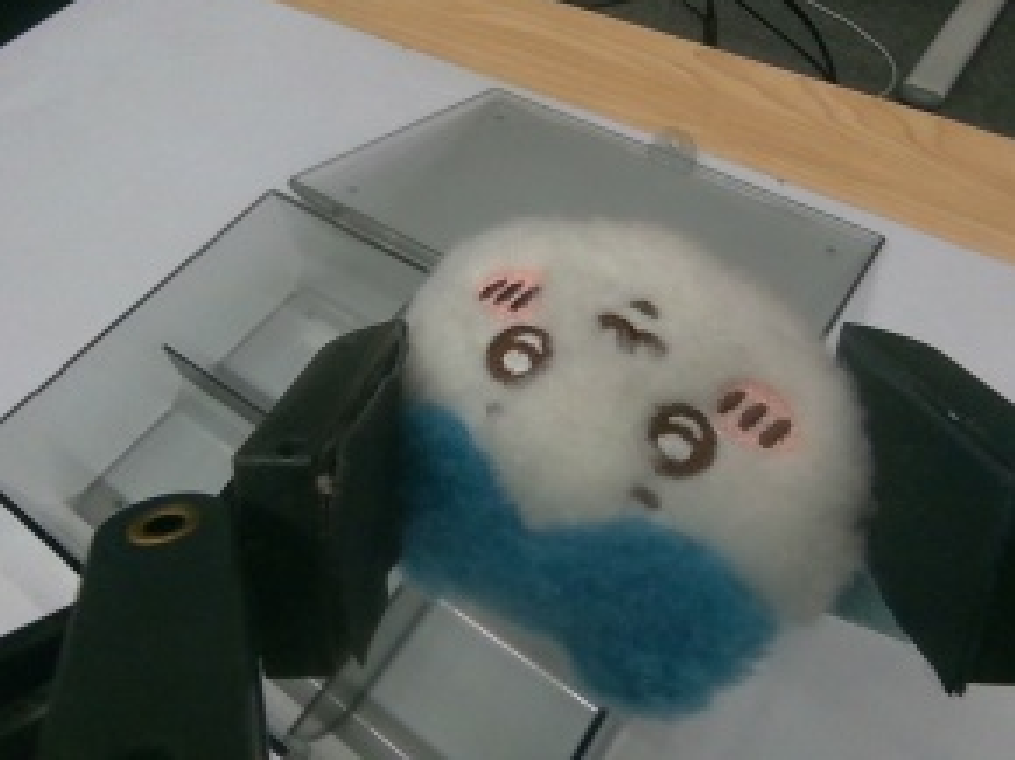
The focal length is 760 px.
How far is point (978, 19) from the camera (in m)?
1.391
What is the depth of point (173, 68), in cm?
38.7
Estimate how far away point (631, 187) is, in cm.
31.2
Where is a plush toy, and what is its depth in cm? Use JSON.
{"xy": [642, 488], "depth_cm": 7.0}
